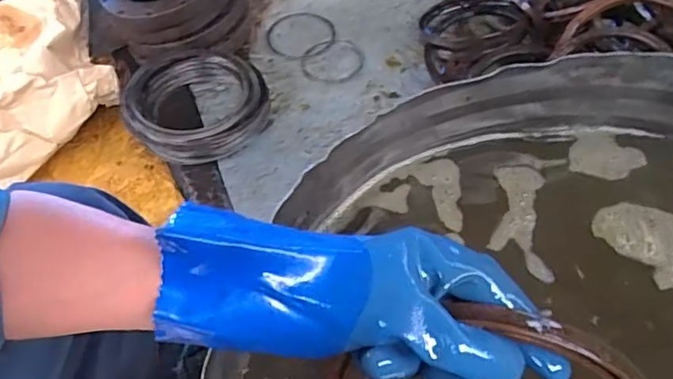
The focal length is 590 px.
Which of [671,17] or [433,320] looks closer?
[433,320]

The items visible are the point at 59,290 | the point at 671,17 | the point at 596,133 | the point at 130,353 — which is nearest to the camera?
the point at 59,290

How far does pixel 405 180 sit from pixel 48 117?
66.1 cm

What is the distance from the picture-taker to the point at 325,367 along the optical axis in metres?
0.469

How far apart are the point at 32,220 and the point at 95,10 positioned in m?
0.988

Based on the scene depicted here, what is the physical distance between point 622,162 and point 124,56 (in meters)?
0.923

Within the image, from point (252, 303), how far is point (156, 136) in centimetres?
60.6

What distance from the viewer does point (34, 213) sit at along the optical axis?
0.323 meters

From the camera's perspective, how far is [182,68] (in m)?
0.988

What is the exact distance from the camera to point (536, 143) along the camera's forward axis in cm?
59.1

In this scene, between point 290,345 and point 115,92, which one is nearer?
point 290,345

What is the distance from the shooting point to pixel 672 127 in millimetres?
572

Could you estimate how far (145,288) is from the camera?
12.64 inches

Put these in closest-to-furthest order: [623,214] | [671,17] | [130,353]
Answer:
[130,353], [623,214], [671,17]

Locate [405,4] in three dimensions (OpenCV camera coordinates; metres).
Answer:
(0.133, -0.361, 1.166)

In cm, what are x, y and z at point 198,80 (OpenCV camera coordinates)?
(-24.3, -19.1, 101.6)

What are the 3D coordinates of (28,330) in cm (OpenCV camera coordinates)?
(-17.5, 8.0, 32.5)

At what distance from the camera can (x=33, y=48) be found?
0.932 m

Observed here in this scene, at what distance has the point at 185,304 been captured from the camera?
12.53 inches

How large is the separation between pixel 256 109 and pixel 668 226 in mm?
573

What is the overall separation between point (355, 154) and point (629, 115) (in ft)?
0.861

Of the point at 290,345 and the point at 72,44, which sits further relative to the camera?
the point at 72,44

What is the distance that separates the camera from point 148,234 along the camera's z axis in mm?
332
